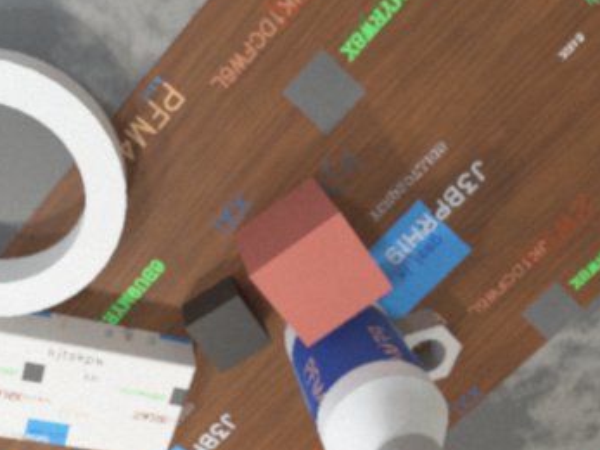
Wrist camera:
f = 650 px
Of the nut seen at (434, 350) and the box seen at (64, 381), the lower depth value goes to the box.
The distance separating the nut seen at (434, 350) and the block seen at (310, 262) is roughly 11.6cm.
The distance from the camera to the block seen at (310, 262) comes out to 26.7cm.
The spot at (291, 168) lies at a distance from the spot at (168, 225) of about 6.1cm.
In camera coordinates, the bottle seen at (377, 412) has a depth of 25.2cm.
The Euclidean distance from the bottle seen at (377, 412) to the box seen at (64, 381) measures 13.9cm.
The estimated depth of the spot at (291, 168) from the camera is 29.8cm.
